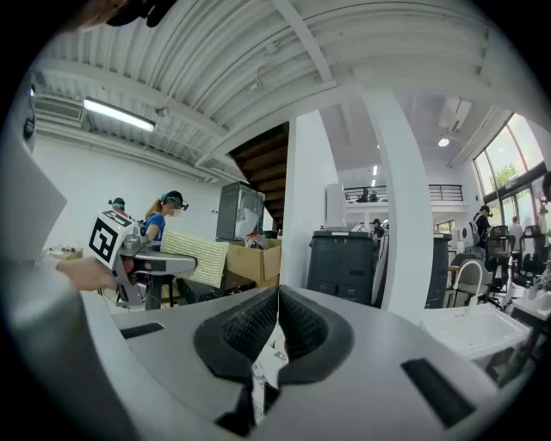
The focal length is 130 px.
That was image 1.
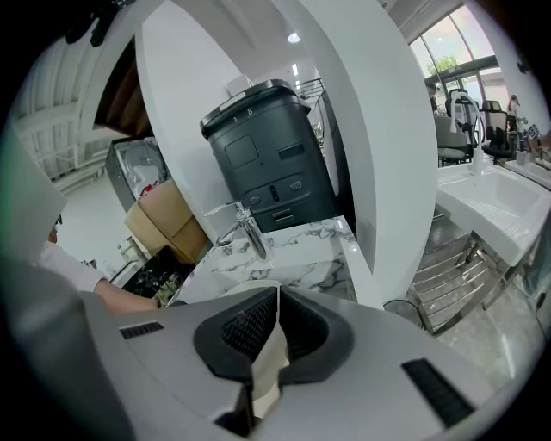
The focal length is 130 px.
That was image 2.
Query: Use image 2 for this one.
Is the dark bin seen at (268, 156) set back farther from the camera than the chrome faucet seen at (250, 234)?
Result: Yes
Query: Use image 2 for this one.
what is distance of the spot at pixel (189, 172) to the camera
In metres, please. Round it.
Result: 0.7
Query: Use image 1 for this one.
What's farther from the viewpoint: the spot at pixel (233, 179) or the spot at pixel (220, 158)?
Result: spot at pixel (233, 179)
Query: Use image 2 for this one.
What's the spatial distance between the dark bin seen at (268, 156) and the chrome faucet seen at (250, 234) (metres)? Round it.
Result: 0.4
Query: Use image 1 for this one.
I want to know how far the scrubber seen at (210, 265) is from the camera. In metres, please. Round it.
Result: 0.2
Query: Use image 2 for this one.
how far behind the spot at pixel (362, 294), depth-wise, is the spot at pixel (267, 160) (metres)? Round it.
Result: 0.4
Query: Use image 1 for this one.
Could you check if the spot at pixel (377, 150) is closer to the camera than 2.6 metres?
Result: No
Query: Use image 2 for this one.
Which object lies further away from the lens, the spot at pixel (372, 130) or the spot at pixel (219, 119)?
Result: spot at pixel (219, 119)
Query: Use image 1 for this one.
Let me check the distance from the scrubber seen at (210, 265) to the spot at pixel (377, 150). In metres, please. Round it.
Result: 5.2
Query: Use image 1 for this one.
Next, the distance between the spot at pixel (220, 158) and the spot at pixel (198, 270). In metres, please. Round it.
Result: 2.8
